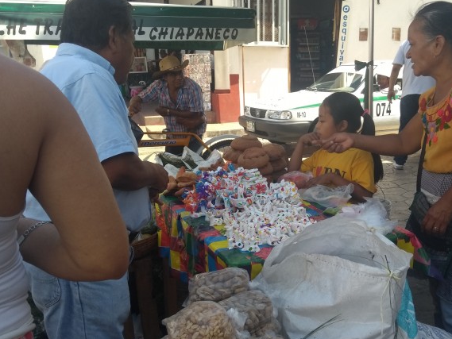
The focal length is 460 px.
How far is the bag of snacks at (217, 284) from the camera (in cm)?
140.2
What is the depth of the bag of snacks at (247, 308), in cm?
128.9
